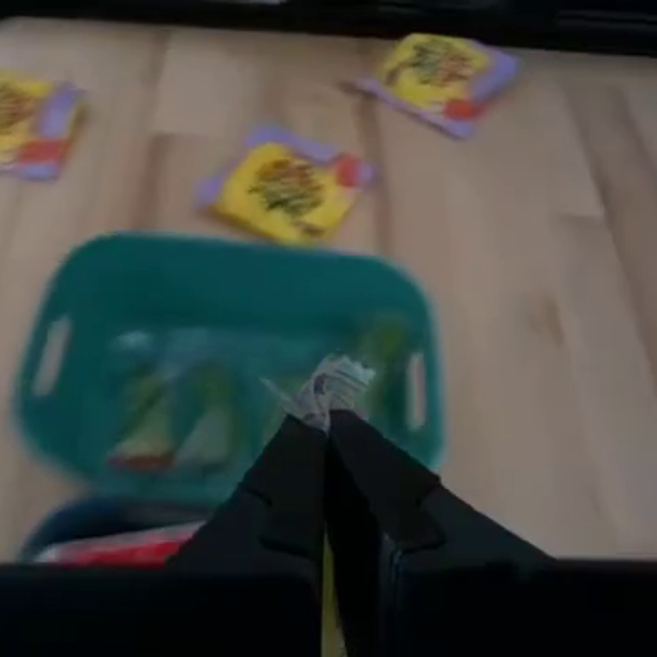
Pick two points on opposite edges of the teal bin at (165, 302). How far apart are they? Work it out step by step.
True size ≈ 15.6 cm
Edge pixels: (24, 355), (440, 392)
Apparent size = √((440 - 24)² + (392 - 355)²) = 418 px
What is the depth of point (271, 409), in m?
0.262
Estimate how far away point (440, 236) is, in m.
0.334
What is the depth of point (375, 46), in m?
0.423
